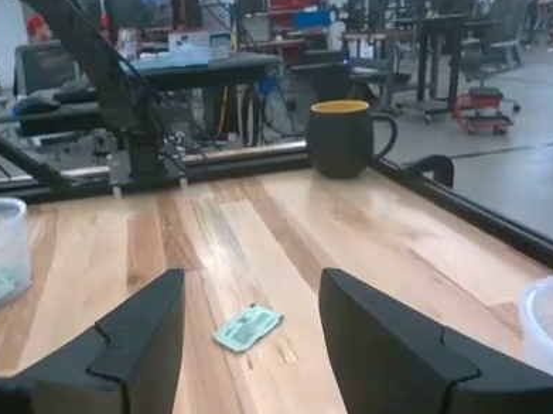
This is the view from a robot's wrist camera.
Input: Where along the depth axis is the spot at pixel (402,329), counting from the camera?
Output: 7.7 centimeters
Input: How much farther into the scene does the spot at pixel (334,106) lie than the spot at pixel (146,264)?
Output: 24.9 centimeters
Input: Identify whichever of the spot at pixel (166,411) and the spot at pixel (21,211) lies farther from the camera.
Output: the spot at pixel (21,211)
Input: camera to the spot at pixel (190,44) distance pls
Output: 140.3 centimeters
